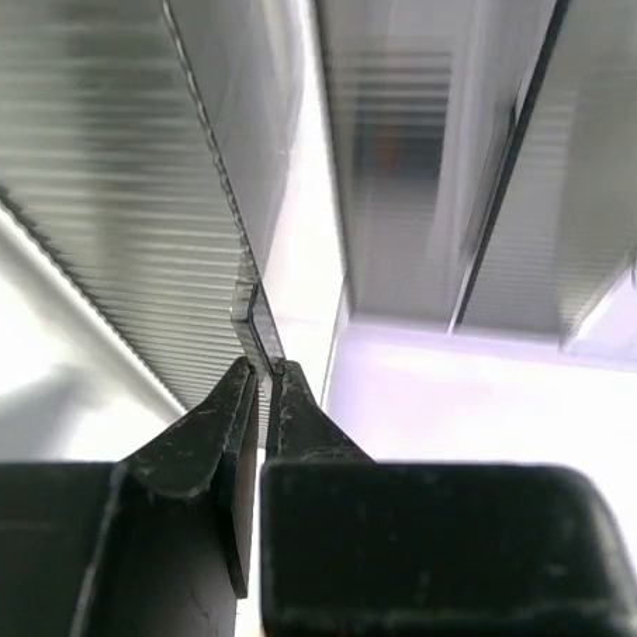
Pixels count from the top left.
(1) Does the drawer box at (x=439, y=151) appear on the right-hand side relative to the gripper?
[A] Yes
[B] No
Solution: A
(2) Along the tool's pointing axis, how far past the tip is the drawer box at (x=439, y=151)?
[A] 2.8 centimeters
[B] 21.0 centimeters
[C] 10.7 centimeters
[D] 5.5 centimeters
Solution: D
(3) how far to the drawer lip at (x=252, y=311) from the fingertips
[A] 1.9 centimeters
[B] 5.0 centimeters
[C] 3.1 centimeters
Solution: C
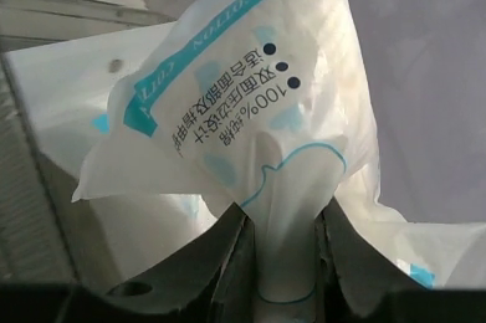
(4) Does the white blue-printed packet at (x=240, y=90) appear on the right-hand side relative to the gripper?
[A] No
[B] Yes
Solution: A
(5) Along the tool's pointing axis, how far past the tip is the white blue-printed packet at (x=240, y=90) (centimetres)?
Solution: 0.6 centimeters.
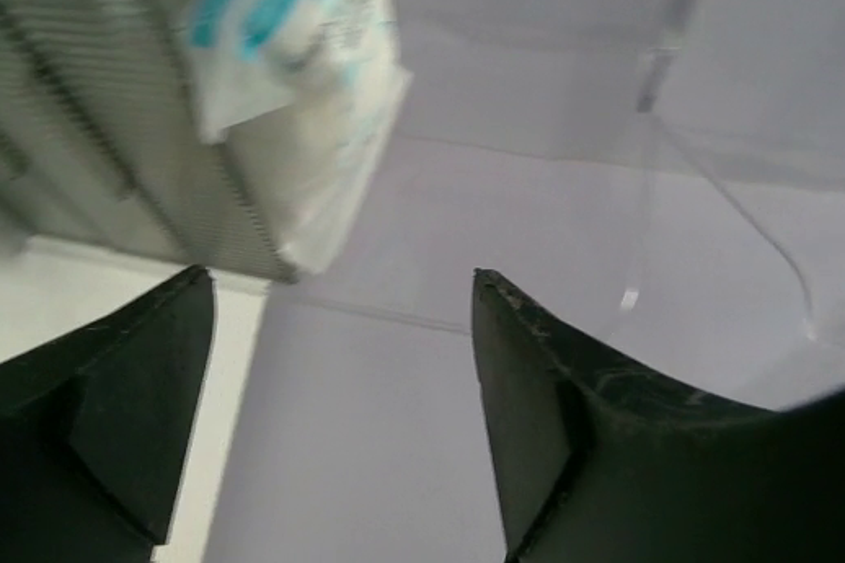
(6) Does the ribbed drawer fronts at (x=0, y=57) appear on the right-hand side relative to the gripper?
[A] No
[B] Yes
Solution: A
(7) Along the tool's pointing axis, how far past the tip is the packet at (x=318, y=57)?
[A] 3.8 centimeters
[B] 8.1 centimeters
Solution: B
